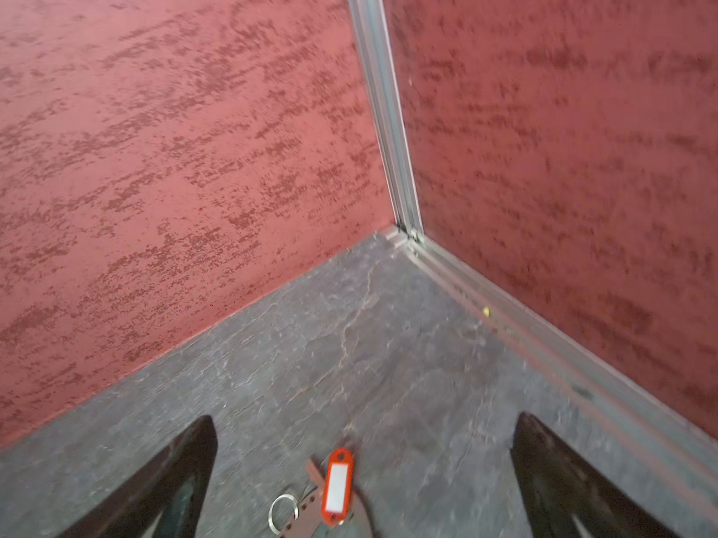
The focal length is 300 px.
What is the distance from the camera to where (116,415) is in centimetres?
39.1

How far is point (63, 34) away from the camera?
27.7 cm

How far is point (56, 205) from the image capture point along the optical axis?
0.331 meters

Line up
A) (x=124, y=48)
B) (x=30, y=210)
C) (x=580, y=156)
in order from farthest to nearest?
1. (x=30, y=210)
2. (x=124, y=48)
3. (x=580, y=156)

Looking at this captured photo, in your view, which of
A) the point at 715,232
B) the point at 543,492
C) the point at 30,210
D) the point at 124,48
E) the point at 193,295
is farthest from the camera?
the point at 193,295

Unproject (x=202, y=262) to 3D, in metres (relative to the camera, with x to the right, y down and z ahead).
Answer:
(-0.222, -0.009, 0.431)

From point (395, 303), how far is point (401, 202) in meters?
0.193

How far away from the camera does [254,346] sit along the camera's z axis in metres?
0.408

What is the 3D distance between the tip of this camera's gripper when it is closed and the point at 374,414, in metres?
0.219

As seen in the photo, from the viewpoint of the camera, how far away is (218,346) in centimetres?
42.7

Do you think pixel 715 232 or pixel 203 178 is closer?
pixel 715 232

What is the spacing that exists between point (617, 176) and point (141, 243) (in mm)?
497

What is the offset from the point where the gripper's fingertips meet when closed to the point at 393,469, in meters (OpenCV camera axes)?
(0.030, 0.111, 0.164)

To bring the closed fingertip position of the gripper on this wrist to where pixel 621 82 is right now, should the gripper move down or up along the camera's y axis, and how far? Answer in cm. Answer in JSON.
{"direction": "up", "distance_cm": 16.1}

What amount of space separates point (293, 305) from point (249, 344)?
0.076 m

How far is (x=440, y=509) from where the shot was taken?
23.2 centimetres

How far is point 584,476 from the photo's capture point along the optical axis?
6.9 centimetres

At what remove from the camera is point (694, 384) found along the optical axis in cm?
24.4

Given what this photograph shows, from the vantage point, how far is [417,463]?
258 millimetres

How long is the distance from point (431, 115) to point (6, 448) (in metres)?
0.685

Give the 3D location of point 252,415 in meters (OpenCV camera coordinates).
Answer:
(-0.116, 0.149, 0.335)

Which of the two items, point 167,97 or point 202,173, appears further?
point 202,173

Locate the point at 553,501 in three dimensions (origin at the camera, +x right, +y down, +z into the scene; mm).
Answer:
(50, 56, 79)

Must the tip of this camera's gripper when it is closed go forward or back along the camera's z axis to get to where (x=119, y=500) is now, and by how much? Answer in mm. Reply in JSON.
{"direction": "back", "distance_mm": 31}

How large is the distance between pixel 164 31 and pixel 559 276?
47.4 cm

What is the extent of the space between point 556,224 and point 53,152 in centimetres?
51.0

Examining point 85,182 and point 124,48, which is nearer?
point 124,48
